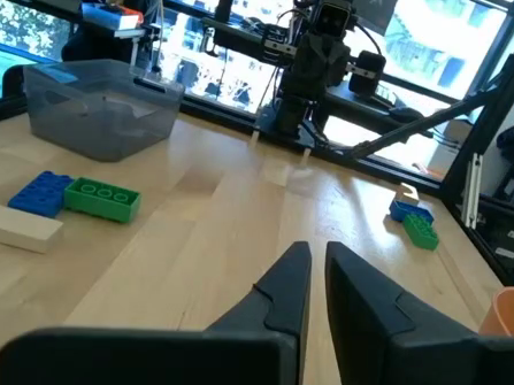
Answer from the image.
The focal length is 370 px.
Prompt: If the green block @ x=98, y=199 were removed, would the number of items to the right of the gripper, from the camera's view, go down?
Response: No.

Prompt: If the image were flipped only top to bottom, which side of the green block @ x=98, y=199 would the pale tan block @ x=4, y=224 be on, right or left?
Response: Left.

Prompt: Suppose the picture is rotated 180 degrees. Which side of the gripper would the blue block @ x=39, y=199 then be on, left or right?
Response: Right.

